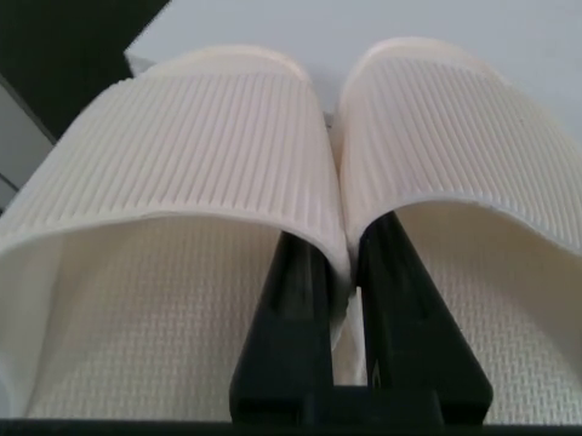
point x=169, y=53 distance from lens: 33 cm
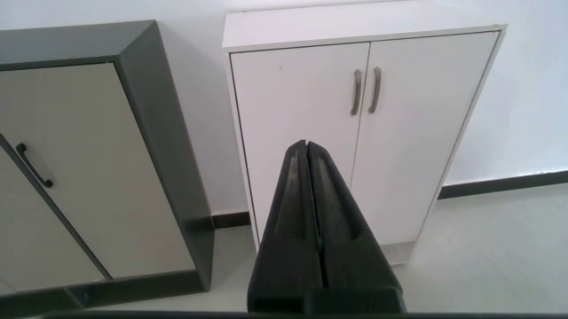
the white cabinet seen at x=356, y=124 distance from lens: 54 cm
